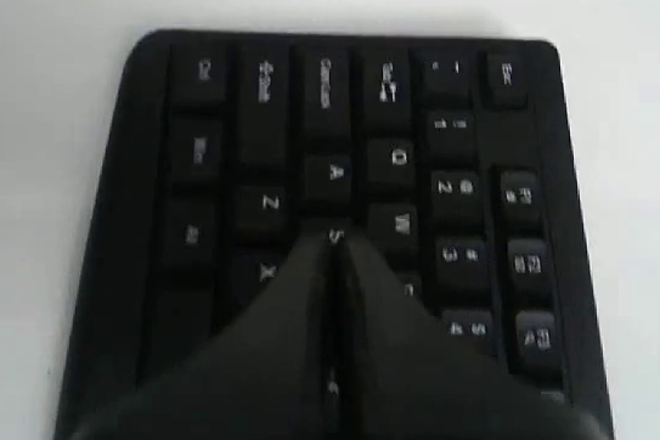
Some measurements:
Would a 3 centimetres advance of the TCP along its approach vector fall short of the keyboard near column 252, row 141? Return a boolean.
True
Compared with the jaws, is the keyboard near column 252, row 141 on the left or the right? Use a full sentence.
In the photo, the keyboard near column 252, row 141 is found to the left of the gripper.
